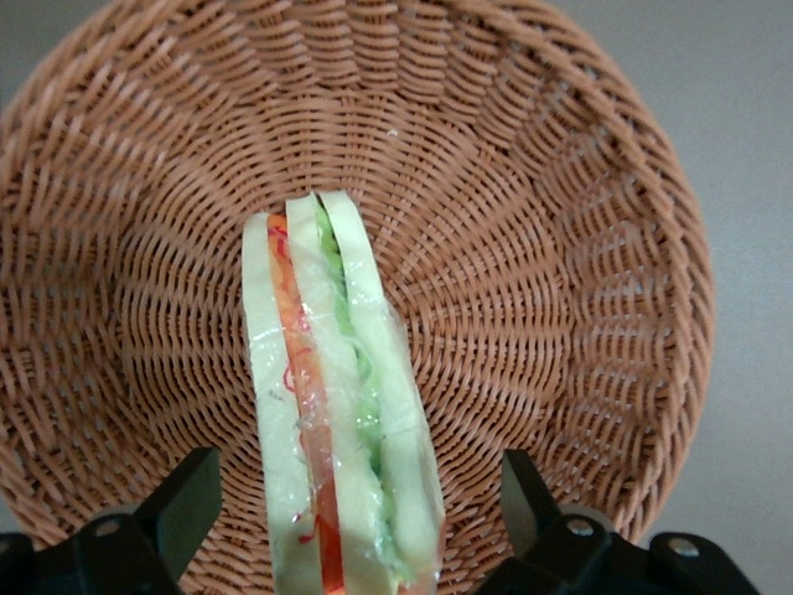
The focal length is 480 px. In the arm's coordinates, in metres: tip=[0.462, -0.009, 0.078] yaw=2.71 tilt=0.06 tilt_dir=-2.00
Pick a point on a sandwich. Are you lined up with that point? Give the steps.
Sandwich: at (342, 409)
Spot straight below the gripper: (364, 457)
Error right in the picture ≈ -0.005 m
Error up in the picture ≈ 0.022 m
Picture right, in the arm's axes = (cos(yaw), sin(yaw)) = (cos(2.71), sin(2.71)) = (-0.908, 0.418)
Picture up, in the arm's axes = (-sin(yaw), cos(yaw)) = (-0.418, -0.908)
Move = error right × picture right + error up × picture up = -0.005 × (-0.908, 0.418) + 0.022 × (-0.418, -0.908) = (-0.005, -0.022) m
Target = tip + move = (0.462, -0.009) + (-0.005, -0.022) = (0.457, -0.031) m
Length of the move = √((-0.005)² + (-0.022)²) = 0.023 m
Lined up (within 0.02 m)? 0.023 ≥ 0.02, so no
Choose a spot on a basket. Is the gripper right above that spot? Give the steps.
Basket: at (558, 285)
Spot straight below the gripper: (364, 457)
Error right in the picture ≈ 0.087 m
Error up in the picture ≈ 0.053 m
Picture right, in the arm's axes = (cos(yaw), sin(yaw)) = (cos(2.71), sin(2.71)) = (-0.908, 0.418)
Picture up, in the arm's axes = (-sin(yaw), cos(yaw)) = (-0.418, -0.908)
Move = error right × picture right + error up × picture up = 0.087 × (-0.908, 0.418) + 0.053 × (-0.418, -0.908) = (-0.101, -0.012) m
Target = tip + move = (0.462, -0.009) + (-0.101, -0.012) = (0.361, -0.021) m
Length of the move = √((-0.101)² + (-0.012)²) = 0.102 m
Lined up (within 0.02 m)? 0.102 ≥ 0.02, so no
